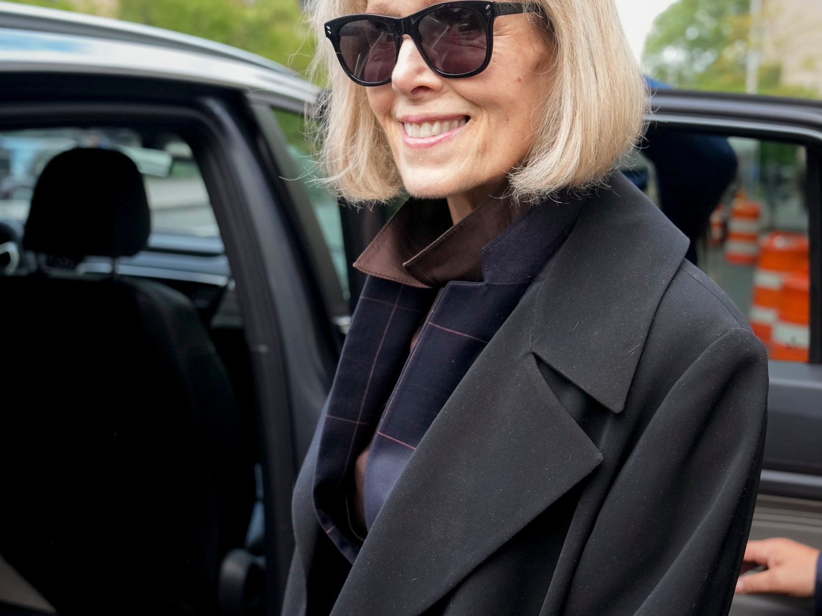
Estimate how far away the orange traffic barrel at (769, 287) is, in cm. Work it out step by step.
Edges: (790, 231), (765, 343)
Physical size ≈ 30.2 cm
Size in pixels = √((790 − 765)² + (343 − 231)²) = 115 px
Focal length ≈ 990 px
Depth = focal length × physical size / size in pixels = 990 × 30.2 / 115 = 260.0 cm
